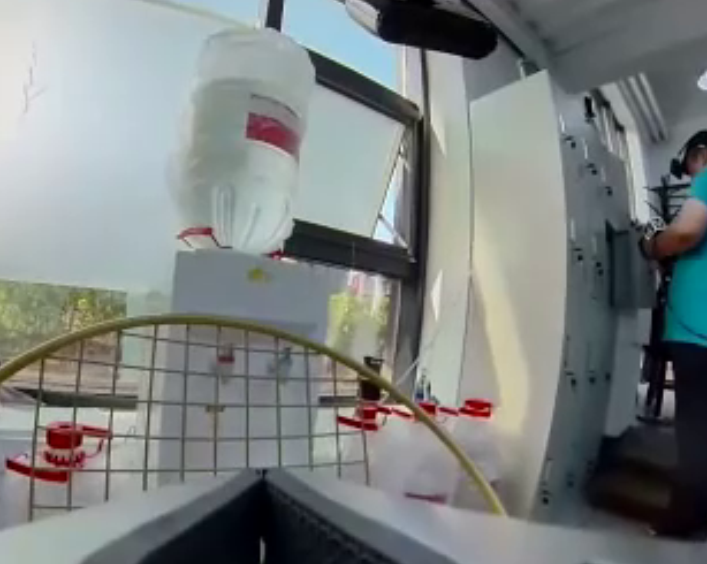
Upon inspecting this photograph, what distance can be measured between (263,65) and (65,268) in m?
0.83

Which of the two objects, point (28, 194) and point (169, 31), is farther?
point (169, 31)

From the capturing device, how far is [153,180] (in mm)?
996

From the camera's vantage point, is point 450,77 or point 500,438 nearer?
point 500,438

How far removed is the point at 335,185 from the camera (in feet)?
4.95

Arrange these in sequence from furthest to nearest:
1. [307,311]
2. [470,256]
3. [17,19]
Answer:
1. [470,256]
2. [17,19]
3. [307,311]

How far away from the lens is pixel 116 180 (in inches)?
36.18

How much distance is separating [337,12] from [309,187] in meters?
1.03

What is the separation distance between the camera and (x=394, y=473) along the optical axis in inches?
36.05

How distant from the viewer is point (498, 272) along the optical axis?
1397mm

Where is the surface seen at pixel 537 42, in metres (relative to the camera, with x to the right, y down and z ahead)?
(1.322, -1.588, 2.106)

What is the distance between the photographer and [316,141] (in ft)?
4.75

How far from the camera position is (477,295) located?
1450 mm

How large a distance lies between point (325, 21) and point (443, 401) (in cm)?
186.0

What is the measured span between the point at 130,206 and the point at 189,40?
71.2 centimetres

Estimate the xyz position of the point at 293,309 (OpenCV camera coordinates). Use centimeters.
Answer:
(-9.7, 4.6, 56.7)

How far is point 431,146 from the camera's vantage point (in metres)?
1.73

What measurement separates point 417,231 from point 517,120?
645mm

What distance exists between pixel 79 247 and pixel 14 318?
1.041 ft

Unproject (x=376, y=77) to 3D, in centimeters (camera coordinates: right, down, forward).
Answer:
(16.1, -106.4, 172.2)

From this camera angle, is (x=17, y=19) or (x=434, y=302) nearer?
(x=17, y=19)

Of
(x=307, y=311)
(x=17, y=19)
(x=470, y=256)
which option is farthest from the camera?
(x=470, y=256)

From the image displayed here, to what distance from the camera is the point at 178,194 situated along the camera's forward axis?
0.55 m
